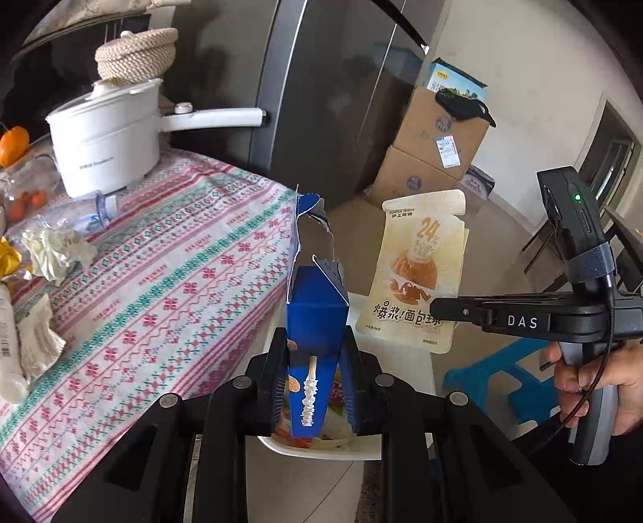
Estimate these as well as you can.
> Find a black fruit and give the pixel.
Not in frame.
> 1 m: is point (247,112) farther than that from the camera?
No.
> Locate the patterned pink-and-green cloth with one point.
(169,258)
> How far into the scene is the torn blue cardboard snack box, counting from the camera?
~0.096 m.
